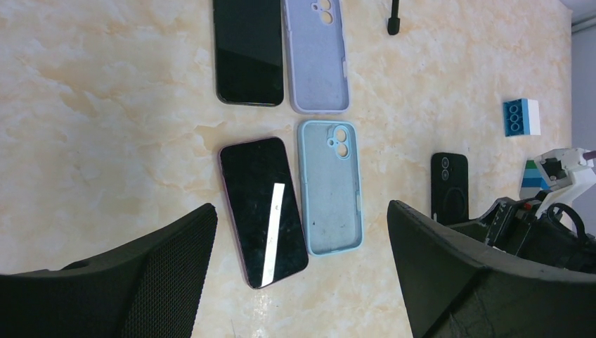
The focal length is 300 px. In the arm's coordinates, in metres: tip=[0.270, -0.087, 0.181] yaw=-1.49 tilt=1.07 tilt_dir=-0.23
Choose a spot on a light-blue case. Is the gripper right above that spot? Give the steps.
Light-blue case: at (329, 172)
Where the gripper would land: (219, 206)
Gap right in the picture ~ 0.126 m
Gap up in the picture ~ 0.040 m
Picture right, in the arm's axes = (cos(yaw), sin(yaw)) = (cos(-1.49), sin(-1.49)) = (0.081, -0.997)
Picture up, in the arm's axes = (-sin(yaw), cos(yaw)) = (0.997, 0.081)
Move = gap right * picture right + gap up * picture up = 0.126 * (0.081, -0.997) + 0.040 * (0.997, 0.081) = (0.050, -0.122) m
Goal = tip + move = (0.270, -0.087) + (0.050, -0.122) = (0.320, -0.209) m
Distance to move = sqrt(0.050**2 + (-0.122)**2) = 0.132 m
Lined up (within 0.02 m)? 0.132 >= 0.02, so no
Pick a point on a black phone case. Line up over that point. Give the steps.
Black phone case: at (450, 213)
Where the gripper would land: (219, 206)
Gap right in the picture ~ 0.342 m
Gap up in the picture ~ -0.009 m
Picture right, in the arm's axes = (cos(yaw), sin(yaw)) = (cos(-1.49), sin(-1.49)) = (0.081, -0.997)
Picture up, in the arm's axes = (-sin(yaw), cos(yaw)) = (0.997, 0.081)
Move = gap right * picture right + gap up * picture up = 0.342 * (0.081, -0.997) + (-0.009) * (0.997, 0.081) = (0.019, -0.342) m
Goal = tip + move = (0.270, -0.087) + (0.019, -0.342) = (0.289, -0.429) m
Distance to move = sqrt(0.019**2 + (-0.342)**2) = 0.343 m
Lined up to begin with (within 0.02 m)? 0.343 >= 0.02, so no
